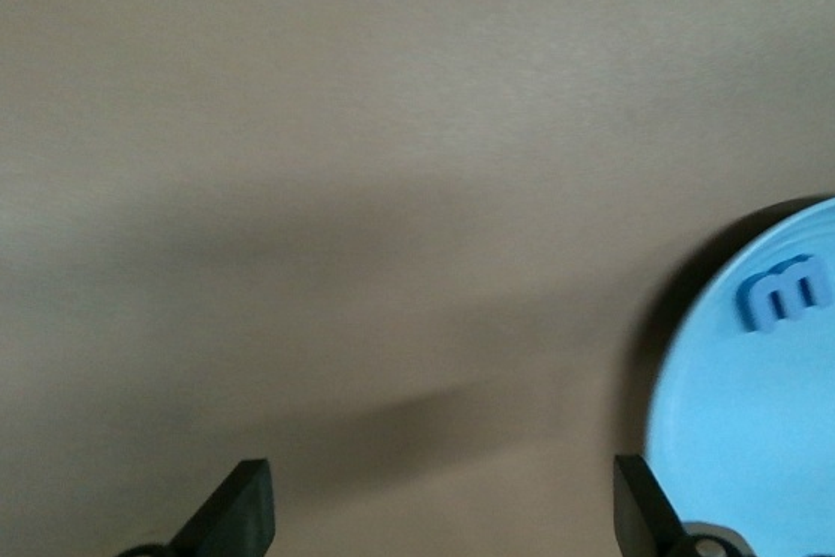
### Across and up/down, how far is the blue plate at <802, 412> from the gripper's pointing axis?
15.4 cm right, 2.1 cm down

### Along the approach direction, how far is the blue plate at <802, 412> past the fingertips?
8.8 cm

